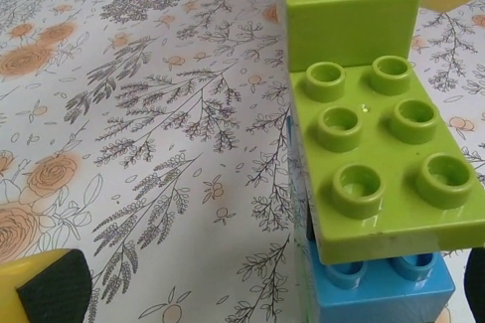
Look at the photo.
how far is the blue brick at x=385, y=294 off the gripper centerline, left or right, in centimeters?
right: 2.3
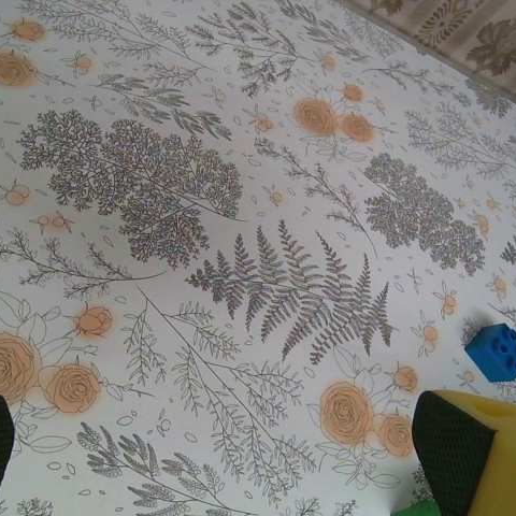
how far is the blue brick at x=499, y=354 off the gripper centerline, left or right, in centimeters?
right: 21.4
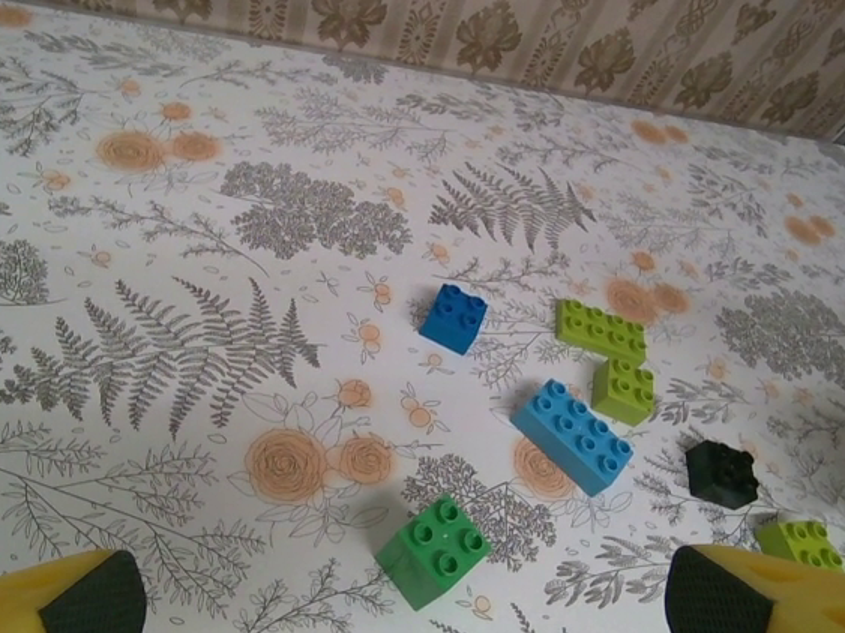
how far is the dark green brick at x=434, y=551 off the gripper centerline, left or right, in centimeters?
right: 1.5
